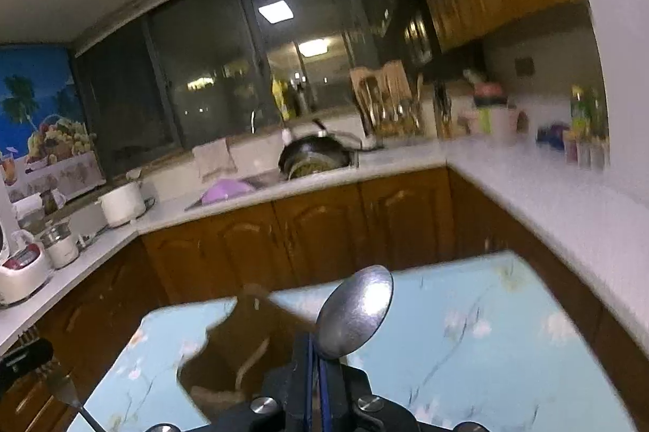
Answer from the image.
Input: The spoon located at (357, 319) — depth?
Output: ~102 millimetres.
